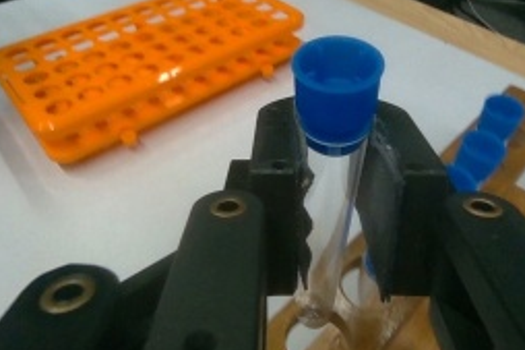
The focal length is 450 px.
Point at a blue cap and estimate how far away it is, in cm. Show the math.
Location: (337, 67)
Edges: (337, 36), (337, 152)
Apparent span = 152 - 36 = 116 px
Real span ≈ 1.9 cm
Depth = focal length × real span / apparent span = 450 × 1.9 / 116 = 7.4 cm
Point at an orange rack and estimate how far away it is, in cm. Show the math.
Location: (110, 73)
Edges: (18, 111), (301, 19)
Apparent span = √((301 - 18)² + (111 - 19)²) = 298 px
Real span ≈ 23.6 cm
Depth = focal length × real span / apparent span = 450 × 23.6 / 298 = 35.6 cm
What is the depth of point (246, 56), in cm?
40.2
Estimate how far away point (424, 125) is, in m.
0.37
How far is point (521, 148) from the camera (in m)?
0.23
